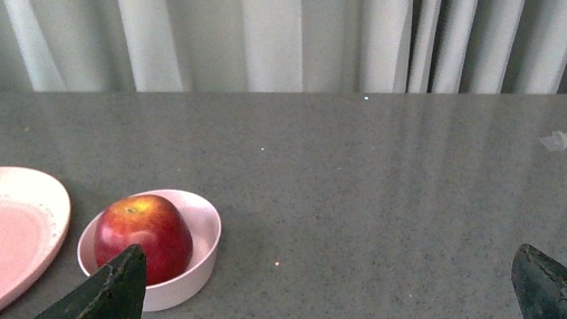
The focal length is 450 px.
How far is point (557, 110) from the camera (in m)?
0.670
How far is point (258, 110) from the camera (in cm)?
68.0
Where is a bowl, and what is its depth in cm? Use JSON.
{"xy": [166, 295], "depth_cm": 35.1}
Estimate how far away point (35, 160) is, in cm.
56.7
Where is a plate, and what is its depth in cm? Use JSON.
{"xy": [0, 216], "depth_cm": 46.4}
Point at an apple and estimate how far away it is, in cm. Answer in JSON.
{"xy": [147, 220], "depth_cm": 35.6}
